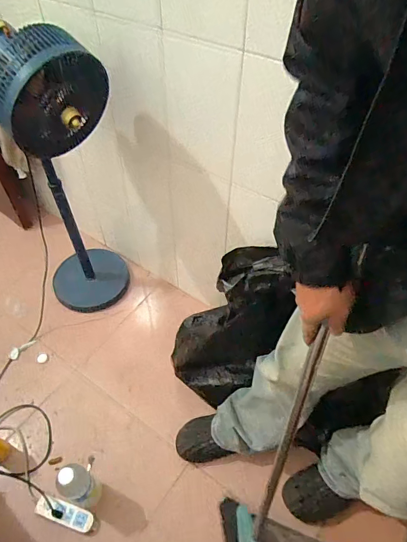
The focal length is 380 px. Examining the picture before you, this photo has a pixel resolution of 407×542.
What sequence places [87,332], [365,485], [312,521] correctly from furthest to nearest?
[87,332], [312,521], [365,485]

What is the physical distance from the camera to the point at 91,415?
3.668ft

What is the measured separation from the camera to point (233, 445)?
1.00 meters

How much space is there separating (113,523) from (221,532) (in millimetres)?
288

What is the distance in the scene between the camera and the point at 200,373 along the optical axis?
3.546 ft

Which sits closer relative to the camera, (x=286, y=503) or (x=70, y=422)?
(x=286, y=503)

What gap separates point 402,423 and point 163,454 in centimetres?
69.9

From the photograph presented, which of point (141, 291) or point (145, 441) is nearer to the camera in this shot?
point (145, 441)

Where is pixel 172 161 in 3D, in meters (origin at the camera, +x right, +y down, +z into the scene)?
(-0.085, -0.288, 1.028)

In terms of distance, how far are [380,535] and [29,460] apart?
3.155ft

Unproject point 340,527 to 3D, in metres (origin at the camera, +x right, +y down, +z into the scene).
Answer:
(0.345, 0.651, 0.940)

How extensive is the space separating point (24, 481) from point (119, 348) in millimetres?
488

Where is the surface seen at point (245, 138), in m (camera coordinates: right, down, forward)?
(0.093, -0.298, 0.891)

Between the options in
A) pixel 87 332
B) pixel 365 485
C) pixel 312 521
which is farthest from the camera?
pixel 87 332

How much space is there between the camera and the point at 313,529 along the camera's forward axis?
0.93 metres

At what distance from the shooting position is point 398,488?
607 mm

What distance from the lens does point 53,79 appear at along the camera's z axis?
0.75 m

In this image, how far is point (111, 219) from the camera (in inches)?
56.27

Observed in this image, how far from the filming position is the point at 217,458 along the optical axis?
3.486 feet

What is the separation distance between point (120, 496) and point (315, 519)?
1.699ft

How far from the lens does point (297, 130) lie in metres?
0.43

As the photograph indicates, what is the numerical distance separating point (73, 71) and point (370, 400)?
954 millimetres

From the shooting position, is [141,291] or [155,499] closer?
[155,499]
